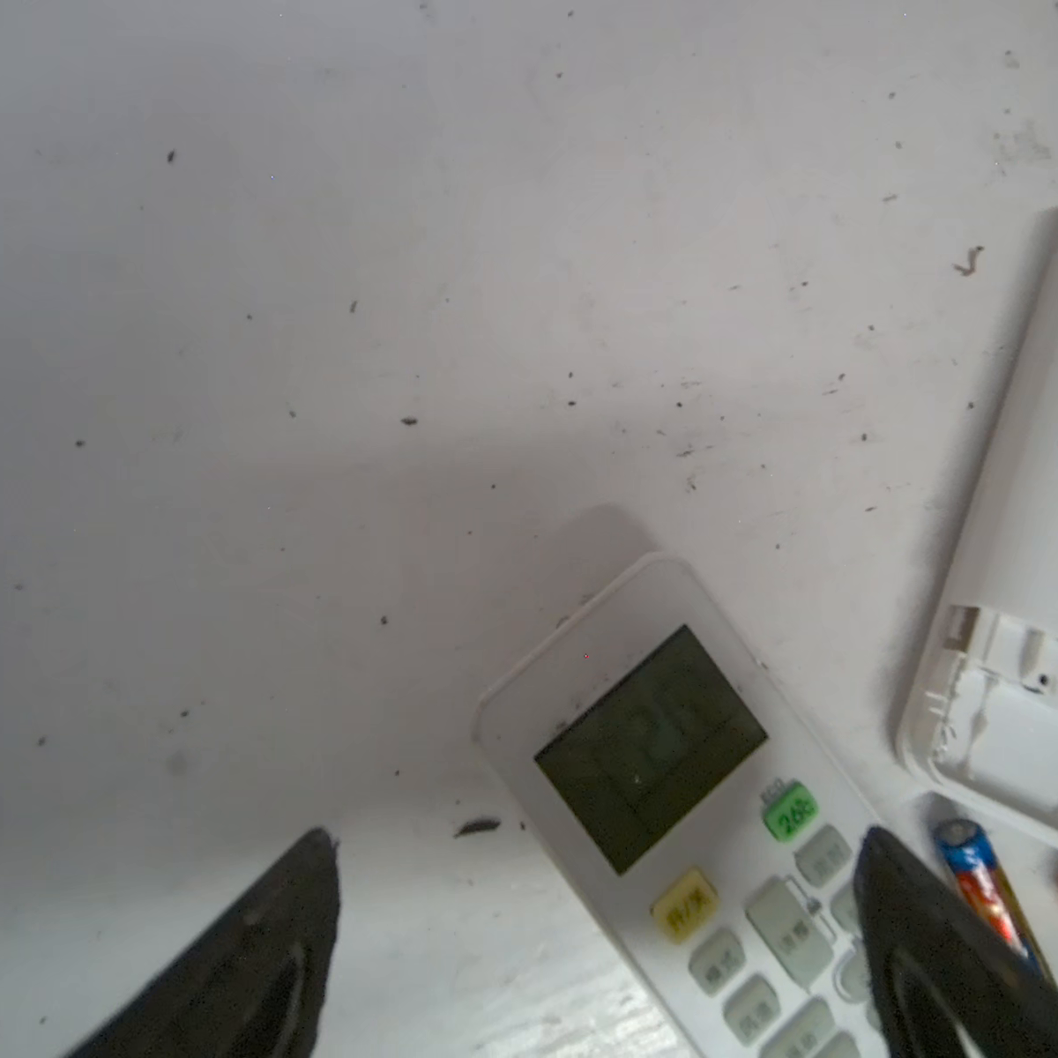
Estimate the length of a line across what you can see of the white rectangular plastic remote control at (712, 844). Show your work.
Real size ≈ 5.3 cm
Edge pixels: (603, 928), (829, 756)
Apparent size = √((829 - 603)² + (928 - 756)²) = 284 px
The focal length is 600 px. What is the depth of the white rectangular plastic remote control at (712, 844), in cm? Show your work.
Depth = focal length × real size / apparent size = 600 × 5.3 / 284 = 11.2 cm
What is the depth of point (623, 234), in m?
0.140
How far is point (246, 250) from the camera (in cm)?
13.5
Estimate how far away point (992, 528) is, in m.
0.128
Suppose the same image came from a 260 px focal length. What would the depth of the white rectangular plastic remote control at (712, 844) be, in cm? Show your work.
Depth = focal length × real size / apparent size = 260 × 5.3 / 284 = 4.9 cm
